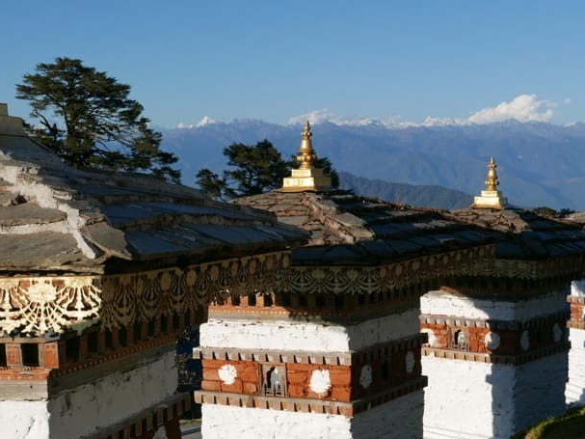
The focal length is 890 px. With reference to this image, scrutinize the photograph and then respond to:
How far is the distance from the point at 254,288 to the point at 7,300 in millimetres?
1895

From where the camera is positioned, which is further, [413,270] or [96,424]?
[413,270]

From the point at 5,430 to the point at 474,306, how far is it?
8653 mm

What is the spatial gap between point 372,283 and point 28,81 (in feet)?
84.0

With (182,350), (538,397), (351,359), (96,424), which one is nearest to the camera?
(96,424)

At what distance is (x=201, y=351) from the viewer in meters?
8.95

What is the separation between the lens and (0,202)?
4410 mm

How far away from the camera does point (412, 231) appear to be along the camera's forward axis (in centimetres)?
882

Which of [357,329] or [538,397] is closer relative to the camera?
[357,329]

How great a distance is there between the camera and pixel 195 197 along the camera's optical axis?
5.61 m

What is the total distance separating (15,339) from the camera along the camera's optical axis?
4285 mm

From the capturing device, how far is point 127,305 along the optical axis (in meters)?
4.23

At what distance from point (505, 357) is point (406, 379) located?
299 centimetres

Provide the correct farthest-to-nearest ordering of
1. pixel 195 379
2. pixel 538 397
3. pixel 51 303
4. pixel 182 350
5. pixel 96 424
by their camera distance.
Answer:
1. pixel 182 350
2. pixel 195 379
3. pixel 538 397
4. pixel 96 424
5. pixel 51 303

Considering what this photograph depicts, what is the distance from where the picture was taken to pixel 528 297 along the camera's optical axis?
479 inches

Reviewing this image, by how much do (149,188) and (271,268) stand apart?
0.94 metres

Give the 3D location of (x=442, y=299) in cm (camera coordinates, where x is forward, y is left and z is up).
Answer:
(1219, -206, -110)

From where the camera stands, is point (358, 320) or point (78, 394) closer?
point (78, 394)

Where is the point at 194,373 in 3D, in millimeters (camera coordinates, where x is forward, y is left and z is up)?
(26714, 2942, -4614)

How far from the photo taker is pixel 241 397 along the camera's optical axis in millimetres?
8865

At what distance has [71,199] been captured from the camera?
170 inches

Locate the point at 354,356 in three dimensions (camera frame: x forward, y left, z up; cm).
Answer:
(846, -59, -130)

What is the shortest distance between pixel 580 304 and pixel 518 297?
4.68m
